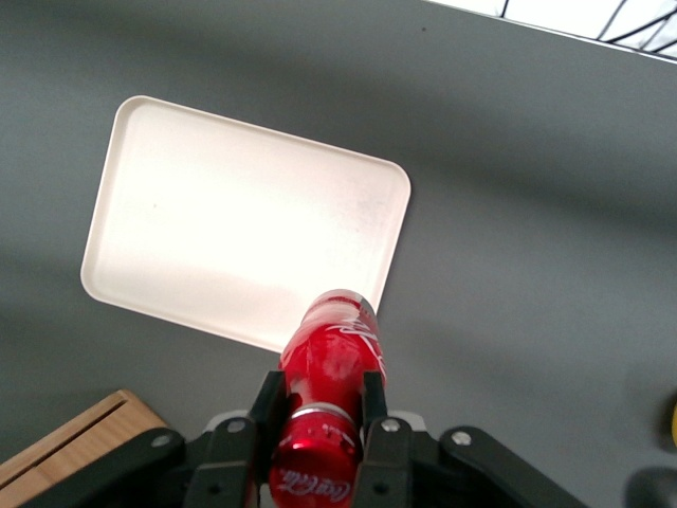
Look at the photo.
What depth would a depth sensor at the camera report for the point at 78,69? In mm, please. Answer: The camera is 513mm from the point at 78,69.
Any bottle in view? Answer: yes
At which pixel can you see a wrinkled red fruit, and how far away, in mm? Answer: This photo doesn't show any wrinkled red fruit.
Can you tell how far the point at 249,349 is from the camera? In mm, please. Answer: 532mm.
